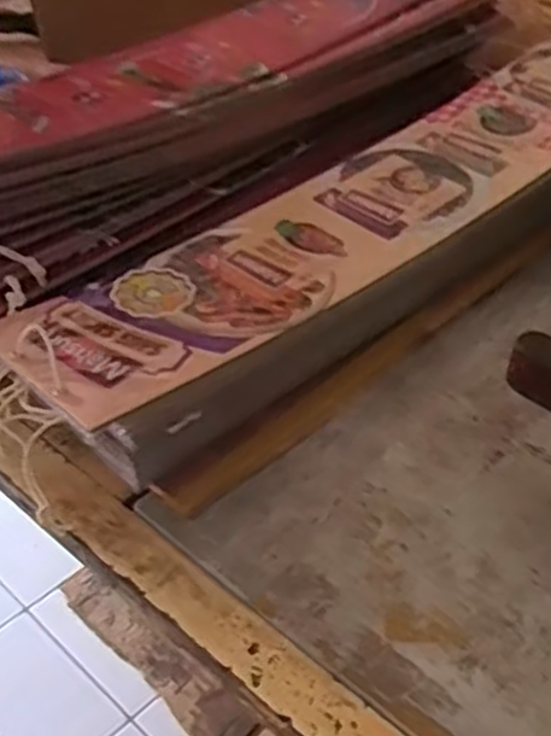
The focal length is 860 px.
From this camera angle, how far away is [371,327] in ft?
1.927

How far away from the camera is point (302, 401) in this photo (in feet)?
1.824

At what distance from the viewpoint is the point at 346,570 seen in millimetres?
468

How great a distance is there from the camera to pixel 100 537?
0.500 metres

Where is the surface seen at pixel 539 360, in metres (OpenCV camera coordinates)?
(0.148, -0.004, 0.475)

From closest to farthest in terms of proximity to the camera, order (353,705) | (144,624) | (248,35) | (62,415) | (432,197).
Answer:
(353,705), (62,415), (432,197), (248,35), (144,624)

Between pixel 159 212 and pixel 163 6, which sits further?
pixel 163 6

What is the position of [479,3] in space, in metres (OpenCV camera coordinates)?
(0.186, -0.324, 0.820)

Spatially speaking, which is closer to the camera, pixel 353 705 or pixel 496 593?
pixel 353 705

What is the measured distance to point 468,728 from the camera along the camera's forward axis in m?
0.390

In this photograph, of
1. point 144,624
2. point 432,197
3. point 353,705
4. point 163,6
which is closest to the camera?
point 353,705

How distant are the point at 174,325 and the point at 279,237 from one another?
120 mm

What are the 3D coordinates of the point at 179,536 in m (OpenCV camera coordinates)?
(-0.057, 0.100, 0.500)

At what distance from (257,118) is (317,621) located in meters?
0.401

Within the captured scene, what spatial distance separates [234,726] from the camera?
4.334 feet

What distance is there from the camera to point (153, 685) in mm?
1384

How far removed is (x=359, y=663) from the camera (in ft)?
1.392

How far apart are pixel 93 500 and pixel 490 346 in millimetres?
289

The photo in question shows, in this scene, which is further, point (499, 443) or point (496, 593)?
point (499, 443)

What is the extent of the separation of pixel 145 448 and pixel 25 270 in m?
0.162

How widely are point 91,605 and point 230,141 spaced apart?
1.069 meters

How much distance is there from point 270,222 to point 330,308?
0.366 feet

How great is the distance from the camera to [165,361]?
507 mm
